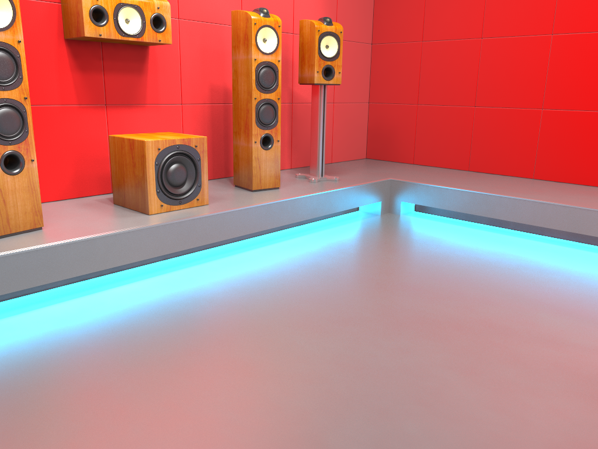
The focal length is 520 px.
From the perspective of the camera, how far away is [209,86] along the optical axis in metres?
3.36

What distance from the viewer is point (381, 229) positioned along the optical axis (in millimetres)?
3305

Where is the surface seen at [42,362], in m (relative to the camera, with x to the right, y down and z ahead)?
(-0.81, 0.44, 1.64)

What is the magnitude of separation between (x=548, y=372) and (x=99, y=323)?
1.56m

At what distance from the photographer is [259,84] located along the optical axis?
2987 mm

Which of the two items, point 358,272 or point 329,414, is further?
point 358,272

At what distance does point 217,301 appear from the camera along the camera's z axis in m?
2.13

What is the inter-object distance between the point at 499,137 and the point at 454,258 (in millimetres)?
1596

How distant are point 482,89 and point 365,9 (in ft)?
4.05

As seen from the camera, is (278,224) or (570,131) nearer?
(278,224)

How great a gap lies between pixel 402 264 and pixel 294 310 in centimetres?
80

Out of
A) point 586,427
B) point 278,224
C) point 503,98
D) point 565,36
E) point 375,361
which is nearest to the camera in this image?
point 586,427

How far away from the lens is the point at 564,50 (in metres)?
3.51

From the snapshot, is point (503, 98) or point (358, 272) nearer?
point (358, 272)

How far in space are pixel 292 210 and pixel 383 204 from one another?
944mm

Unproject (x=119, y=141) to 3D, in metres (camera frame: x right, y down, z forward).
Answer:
(-0.89, -0.41, 2.58)

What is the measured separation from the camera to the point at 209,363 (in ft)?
5.42

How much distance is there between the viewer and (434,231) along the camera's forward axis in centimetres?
327

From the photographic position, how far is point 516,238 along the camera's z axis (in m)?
3.15

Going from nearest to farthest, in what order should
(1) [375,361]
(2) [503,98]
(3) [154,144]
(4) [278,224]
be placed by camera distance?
(1) [375,361] < (3) [154,144] < (4) [278,224] < (2) [503,98]

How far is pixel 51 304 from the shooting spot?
2074 millimetres

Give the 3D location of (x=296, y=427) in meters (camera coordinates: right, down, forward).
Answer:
(-0.01, 0.53, 1.35)

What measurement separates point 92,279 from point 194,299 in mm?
551
